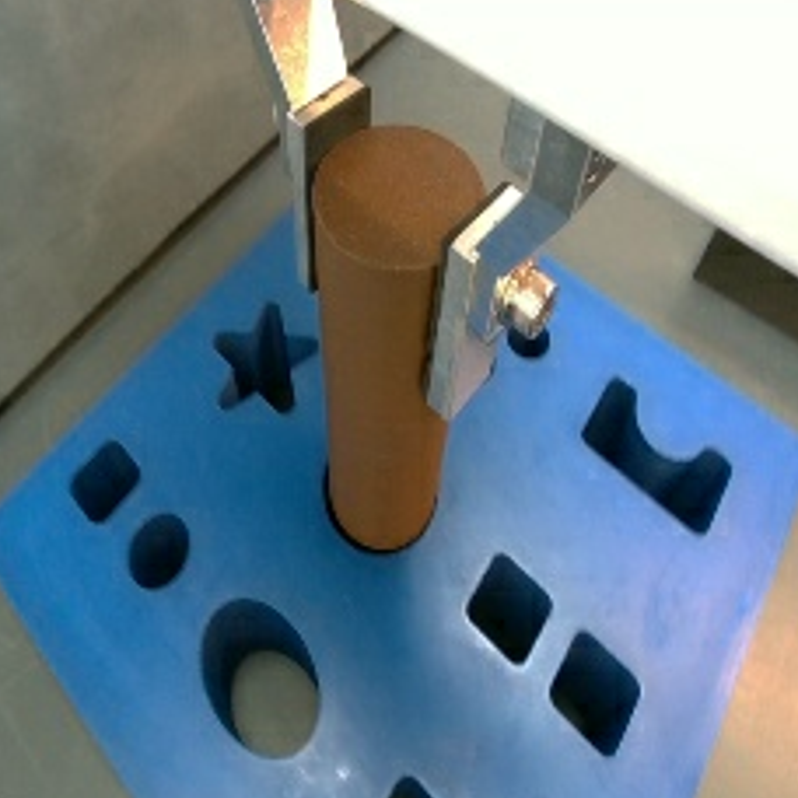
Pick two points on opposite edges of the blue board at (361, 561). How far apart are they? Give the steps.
Actual size: about 25.0 cm
Edges: (54, 454), (728, 689)
Size in pixels = sqrt((728 - 54)^2 + (689 - 454)^2) = 714 px
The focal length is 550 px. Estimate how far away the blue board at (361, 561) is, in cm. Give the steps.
Depth = focal length * actual size / size in pixels = 550 * 25.0 / 714 = 19.3 cm
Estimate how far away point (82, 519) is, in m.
0.204
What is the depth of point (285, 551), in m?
0.198
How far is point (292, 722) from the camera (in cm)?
22.1
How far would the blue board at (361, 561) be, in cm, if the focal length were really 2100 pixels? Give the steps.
Depth = focal length * actual size / size in pixels = 2100 * 25.0 / 714 = 73.5 cm
